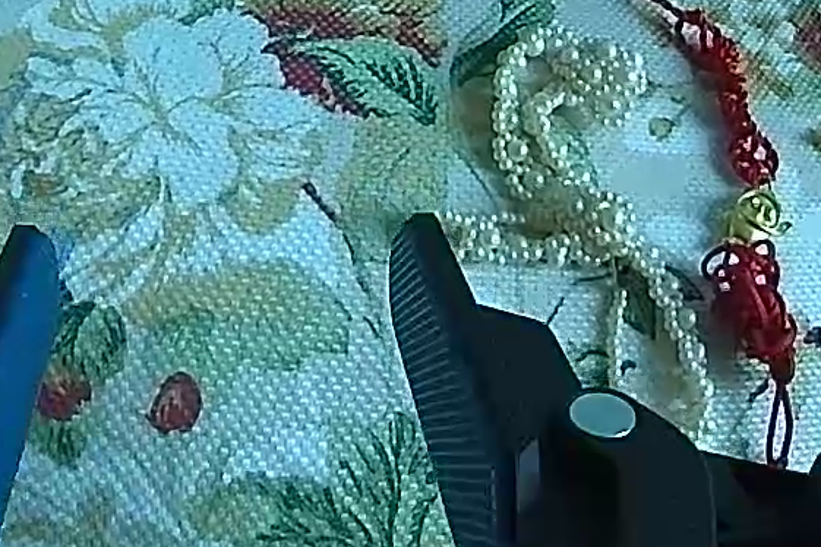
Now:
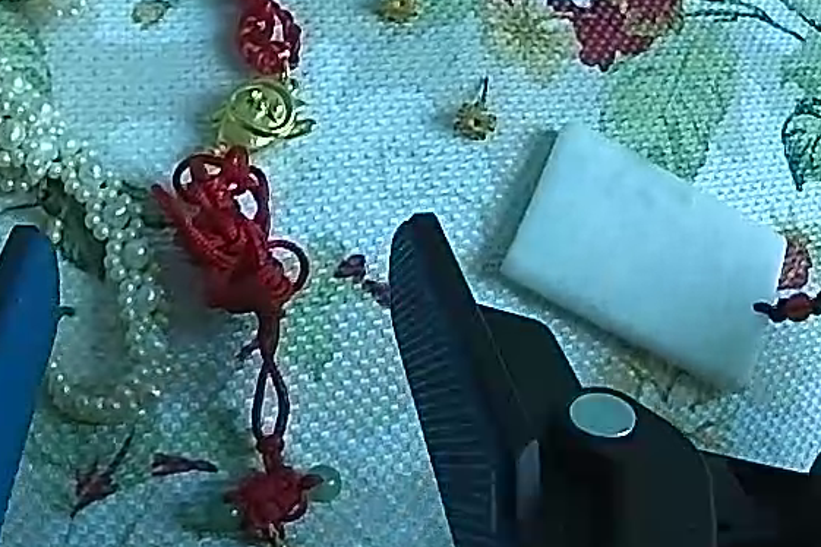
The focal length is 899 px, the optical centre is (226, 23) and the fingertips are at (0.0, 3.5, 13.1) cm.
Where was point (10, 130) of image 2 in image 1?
[614, 217]
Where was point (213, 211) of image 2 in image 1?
[747, 290]
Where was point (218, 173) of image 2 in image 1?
[748, 260]
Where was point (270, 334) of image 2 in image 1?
[783, 383]
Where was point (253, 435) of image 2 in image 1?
[760, 458]
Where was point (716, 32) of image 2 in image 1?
out of view
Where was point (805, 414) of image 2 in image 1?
out of view
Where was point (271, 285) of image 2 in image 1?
[789, 349]
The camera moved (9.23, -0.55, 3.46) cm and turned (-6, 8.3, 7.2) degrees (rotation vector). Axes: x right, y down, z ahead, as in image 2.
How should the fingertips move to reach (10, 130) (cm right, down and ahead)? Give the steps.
Match in image 1: (614, 217)
Lens distortion: too large to triangulate
Estimated depth ≈ 14.5 cm
Right of the camera = (x - centre x) × depth / focal length = (10 - 226) × 14.5 / 899 = -3.5 cm
Down from the camera = (y - centre y) × depth / focal length = (130 - 23) × 14.5 / 899 = 1.7 cm
Offset = (right, down, depth) - fingertips = (-3.5, 1.7, 14.5) - (0.0, 3.5, 13.1) = (-3.5, -1.8, 1.4) cm
Is that point where the fingertips would close? no
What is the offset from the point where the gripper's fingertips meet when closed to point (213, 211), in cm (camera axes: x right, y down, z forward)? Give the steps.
Match in image 1: (747, 290)
Lens distortion: too large to triangulate
Estimated depth ≈ 14.1 cm
Right of the camera = (x - centre x) × depth / focal length = (213 - 226) × 14.1 / 899 = -0.2 cm
Down from the camera = (y - centre y) × depth / focal length = (211 - 23) × 14.1 / 899 = 2.9 cm
Offset = (right, down, depth) - fingertips = (-0.2, 2.9, 14.1) - (0.0, 3.5, 13.1) = (-0.2, -0.6, 1.0) cm
Is that point where the fingertips would close? maybe
